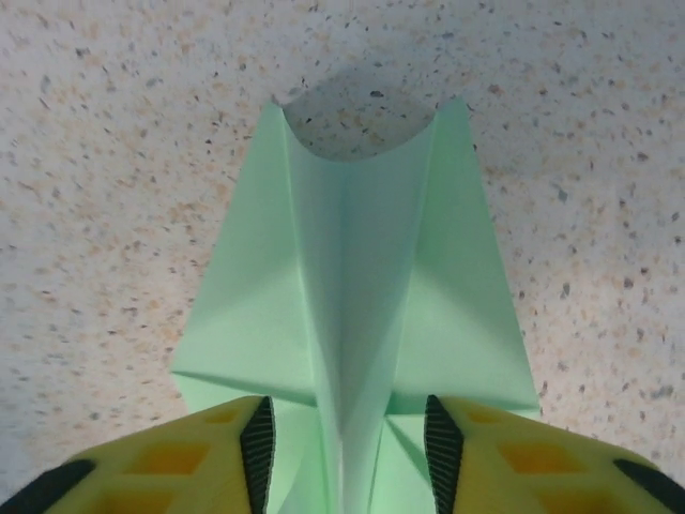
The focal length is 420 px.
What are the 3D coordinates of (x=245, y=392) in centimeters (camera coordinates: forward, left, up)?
(14.8, 3.5, -4.6)

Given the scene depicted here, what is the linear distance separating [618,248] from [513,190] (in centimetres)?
4.0

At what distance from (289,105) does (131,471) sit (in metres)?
0.122

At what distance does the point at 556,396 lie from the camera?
0.469 feet

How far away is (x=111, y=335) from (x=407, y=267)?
0.113 m

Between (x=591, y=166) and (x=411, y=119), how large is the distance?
0.062m

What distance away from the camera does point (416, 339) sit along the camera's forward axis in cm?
14.2

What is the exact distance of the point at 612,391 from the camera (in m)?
0.141

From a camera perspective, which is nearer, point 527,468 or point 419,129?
point 527,468

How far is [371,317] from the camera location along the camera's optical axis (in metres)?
0.141

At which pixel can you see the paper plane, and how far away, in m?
[353, 289], 0.143 m

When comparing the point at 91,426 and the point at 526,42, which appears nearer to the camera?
the point at 526,42

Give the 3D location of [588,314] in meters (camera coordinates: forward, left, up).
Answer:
(0.141, -0.083, -0.018)

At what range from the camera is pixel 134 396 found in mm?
157

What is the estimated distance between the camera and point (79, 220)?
0.512 ft

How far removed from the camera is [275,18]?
0.146 meters

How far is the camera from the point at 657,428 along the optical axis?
14.0 centimetres

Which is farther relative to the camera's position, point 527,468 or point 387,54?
point 387,54
